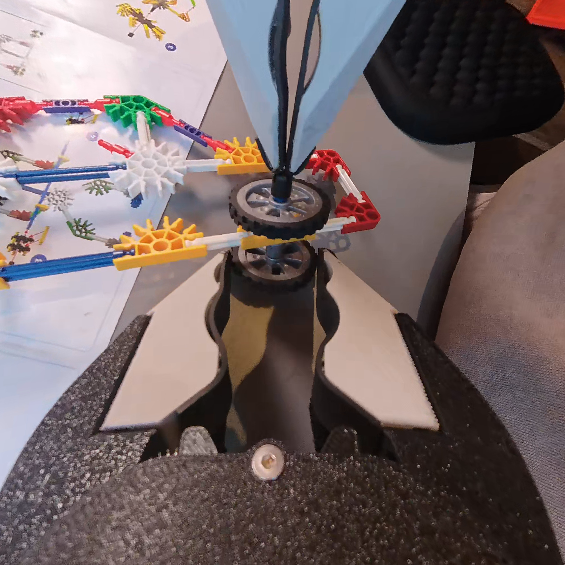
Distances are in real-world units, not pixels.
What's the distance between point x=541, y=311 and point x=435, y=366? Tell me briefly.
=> Just about 0.092 m.
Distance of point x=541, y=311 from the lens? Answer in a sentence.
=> I'd estimate 0.130 m.
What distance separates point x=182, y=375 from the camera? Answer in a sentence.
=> That's 0.072 m.
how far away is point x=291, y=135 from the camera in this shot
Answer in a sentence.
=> It's about 0.103 m away.
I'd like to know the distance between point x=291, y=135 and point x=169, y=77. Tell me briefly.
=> About 0.136 m.
